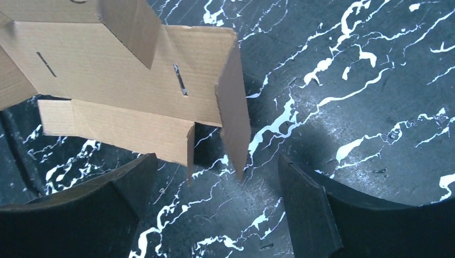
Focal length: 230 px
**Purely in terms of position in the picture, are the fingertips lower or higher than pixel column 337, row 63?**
lower

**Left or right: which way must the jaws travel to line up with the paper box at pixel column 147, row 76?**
left

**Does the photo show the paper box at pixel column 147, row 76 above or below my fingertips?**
above

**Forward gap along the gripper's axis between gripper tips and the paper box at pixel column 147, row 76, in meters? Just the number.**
0.078

